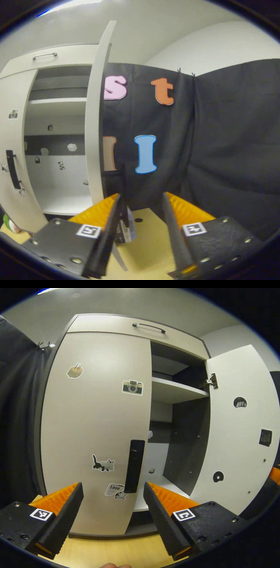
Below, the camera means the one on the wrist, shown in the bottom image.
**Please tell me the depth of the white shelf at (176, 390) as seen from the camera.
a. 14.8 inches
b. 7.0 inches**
a

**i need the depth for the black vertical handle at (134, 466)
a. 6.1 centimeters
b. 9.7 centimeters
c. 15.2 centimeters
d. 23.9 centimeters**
d

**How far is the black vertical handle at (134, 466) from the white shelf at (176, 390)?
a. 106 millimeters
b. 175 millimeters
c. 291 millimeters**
c

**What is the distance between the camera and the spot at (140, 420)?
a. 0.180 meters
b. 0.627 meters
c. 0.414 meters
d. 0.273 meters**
d

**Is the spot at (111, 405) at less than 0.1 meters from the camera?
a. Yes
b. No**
b

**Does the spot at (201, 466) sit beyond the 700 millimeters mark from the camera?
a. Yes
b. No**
b

